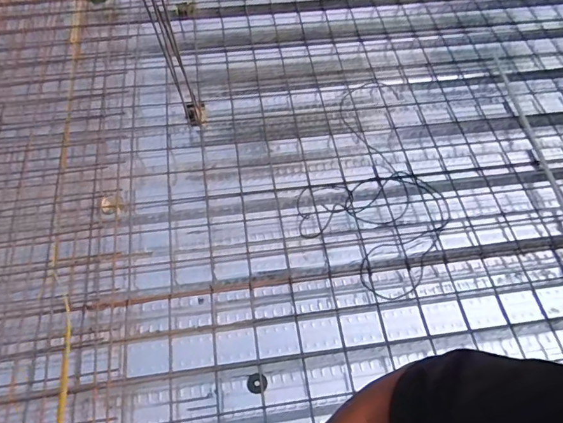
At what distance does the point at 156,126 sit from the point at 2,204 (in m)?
0.757

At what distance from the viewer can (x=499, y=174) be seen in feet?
6.754

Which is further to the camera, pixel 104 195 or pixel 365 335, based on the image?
pixel 104 195

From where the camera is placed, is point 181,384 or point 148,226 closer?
point 181,384

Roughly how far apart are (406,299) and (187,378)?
855 mm

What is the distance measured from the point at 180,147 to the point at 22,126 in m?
0.753

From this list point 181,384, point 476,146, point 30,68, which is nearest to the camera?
point 181,384

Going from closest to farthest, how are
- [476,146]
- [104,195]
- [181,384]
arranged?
[181,384] < [104,195] < [476,146]

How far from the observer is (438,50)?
2.661 m

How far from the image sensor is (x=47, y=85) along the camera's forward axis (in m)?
2.371

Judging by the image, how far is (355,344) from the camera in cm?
152.3

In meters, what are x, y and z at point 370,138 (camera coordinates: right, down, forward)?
(0.427, -0.339, 2.172)

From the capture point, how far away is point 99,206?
6.164 feet

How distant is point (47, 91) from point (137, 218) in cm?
96.2

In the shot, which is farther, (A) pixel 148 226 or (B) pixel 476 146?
(B) pixel 476 146

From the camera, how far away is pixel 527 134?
217.0 cm

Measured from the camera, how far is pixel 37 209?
188.3cm

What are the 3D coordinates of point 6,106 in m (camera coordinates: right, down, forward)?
(-1.350, -0.503, 2.307)

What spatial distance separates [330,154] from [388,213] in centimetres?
41.9

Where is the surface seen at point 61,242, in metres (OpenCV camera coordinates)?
(-0.861, 0.127, 1.784)

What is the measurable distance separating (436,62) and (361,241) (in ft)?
4.523

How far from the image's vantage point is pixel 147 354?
1520mm

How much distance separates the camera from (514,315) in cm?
160.8
